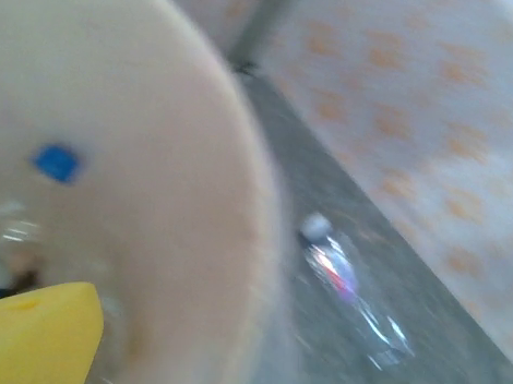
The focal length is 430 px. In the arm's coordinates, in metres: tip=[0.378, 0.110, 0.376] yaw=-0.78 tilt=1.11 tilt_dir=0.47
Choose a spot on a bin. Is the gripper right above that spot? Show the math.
Bin: pixel (162, 211)
Where the gripper would land: (186, 350)
Error right in the picture ≈ -0.004 m
Error up in the picture ≈ 0.086 m
Picture right, in the arm's axes = (cos(yaw), sin(yaw)) = (cos(-0.78), sin(-0.78)) = (0.711, -0.703)
Picture up, in the arm's axes = (-sin(yaw), cos(yaw)) = (0.703, 0.711)
Move = error right × picture right + error up × picture up = -0.004 × (0.711, -0.703) + 0.086 × (0.703, 0.711) = (0.058, 0.064) m
New position = tip + move = (0.378, 0.110) + (0.058, 0.064) = (0.436, 0.174) m
Distance to move = √(0.058² + 0.064²) = 0.086 m
Lined up (within 0.02 m)? 0.086 ≥ 0.02, so no
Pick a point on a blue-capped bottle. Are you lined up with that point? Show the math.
Blue-capped bottle: pixel (57, 162)
Where the gripper would land: (186, 350)
Error right in the picture ≈ -0.071 m
Error up in the picture ≈ 0.133 m
Picture right, in the arm's axes = (cos(yaw), sin(yaw)) = (cos(-0.78), sin(-0.78)) = (0.711, -0.703)
Picture up, in the arm's axes = (-sin(yaw), cos(yaw)) = (0.703, 0.711)
Move = error right × picture right + error up × picture up = -0.071 × (0.711, -0.703) + 0.133 × (0.703, 0.711) = (0.043, 0.144) m
New position = tip + move = (0.378, 0.110) + (0.043, 0.144) = (0.421, 0.254) m
Distance to move = √(0.043² + 0.144²) = 0.150 m
Lined up (within 0.02 m)? 0.150 ≥ 0.02, so no
